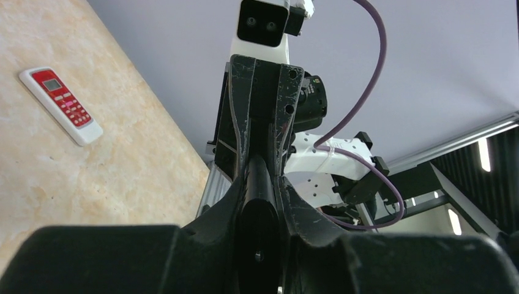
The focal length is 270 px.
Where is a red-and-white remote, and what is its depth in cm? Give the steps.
Position in the image: (61, 104)
Endpoints: (50, 113), (72, 93)
Apparent size = √((72 − 50)² + (113 − 93)²) = 30 px
Physical size ≈ 5.0 cm
Distance from the camera = focal length × physical size / apparent size = 270 × 5.0 / 30 = 45.0 cm
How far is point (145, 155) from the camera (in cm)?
57.9
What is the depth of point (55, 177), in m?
0.373
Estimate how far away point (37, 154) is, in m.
0.363
